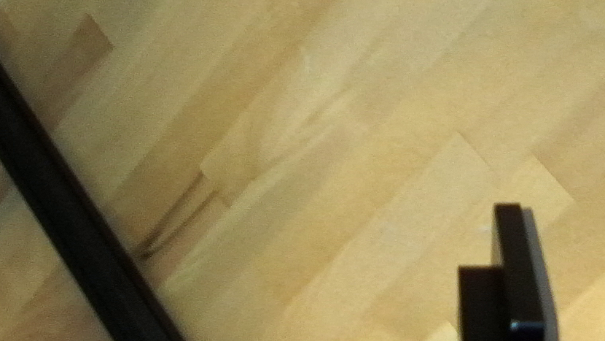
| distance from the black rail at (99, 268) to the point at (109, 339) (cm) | 4.7 |
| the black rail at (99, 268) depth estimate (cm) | 40.2 |
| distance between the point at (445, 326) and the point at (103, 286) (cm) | 17.7 |
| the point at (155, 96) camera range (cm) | 40.9 |
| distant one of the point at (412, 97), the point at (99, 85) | point at (99, 85) |
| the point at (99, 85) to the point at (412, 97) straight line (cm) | 18.6 |
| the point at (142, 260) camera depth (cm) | 41.3 |
